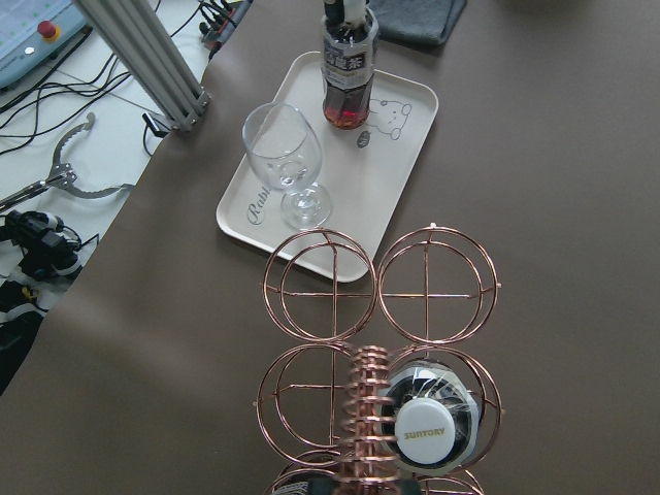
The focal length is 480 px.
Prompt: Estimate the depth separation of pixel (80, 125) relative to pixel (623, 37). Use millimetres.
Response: approx. 159 millimeters

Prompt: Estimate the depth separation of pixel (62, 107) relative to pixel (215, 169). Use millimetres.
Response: approx. 180 millimeters

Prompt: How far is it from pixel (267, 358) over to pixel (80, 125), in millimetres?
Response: approx. 552 millimeters

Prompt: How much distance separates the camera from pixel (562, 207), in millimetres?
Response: approx. 611 millimeters

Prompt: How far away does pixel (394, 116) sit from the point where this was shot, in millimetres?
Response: approx. 671 millimeters

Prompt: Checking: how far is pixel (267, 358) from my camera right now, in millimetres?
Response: approx. 595 millimeters

